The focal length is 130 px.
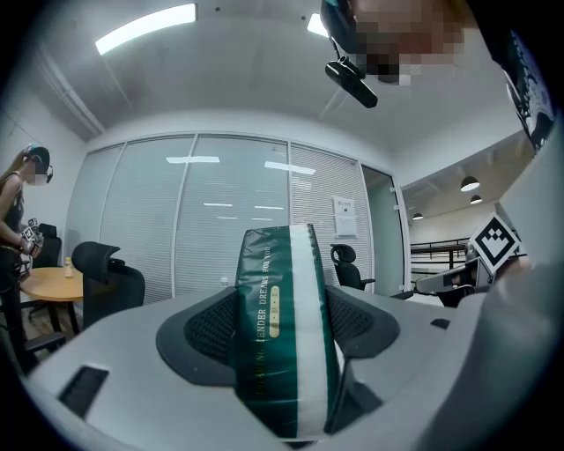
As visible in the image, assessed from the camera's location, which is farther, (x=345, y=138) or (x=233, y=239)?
(x=345, y=138)

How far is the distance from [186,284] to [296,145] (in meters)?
1.885

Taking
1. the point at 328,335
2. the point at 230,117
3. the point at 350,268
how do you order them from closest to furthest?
1. the point at 328,335
2. the point at 350,268
3. the point at 230,117

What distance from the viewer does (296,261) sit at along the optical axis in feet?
0.300

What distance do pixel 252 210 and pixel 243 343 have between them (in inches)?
47.25

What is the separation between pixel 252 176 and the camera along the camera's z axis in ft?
4.220

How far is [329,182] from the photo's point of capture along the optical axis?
1497 millimetres

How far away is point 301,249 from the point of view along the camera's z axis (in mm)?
96

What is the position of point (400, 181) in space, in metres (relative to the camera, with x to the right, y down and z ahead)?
(2.165, -0.756, 1.847)

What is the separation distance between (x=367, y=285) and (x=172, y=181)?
2.442 metres

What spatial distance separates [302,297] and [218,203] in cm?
125.1

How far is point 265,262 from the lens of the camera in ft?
0.309

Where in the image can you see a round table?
(54, 284)

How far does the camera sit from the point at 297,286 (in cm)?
7.8

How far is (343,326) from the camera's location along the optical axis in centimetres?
6.3

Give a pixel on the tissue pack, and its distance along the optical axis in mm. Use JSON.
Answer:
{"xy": [284, 325], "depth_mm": 66}

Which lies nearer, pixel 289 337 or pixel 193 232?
pixel 289 337

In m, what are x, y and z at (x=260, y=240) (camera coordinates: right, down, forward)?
(-0.016, 0.014, 0.105)

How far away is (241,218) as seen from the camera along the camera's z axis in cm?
118.1
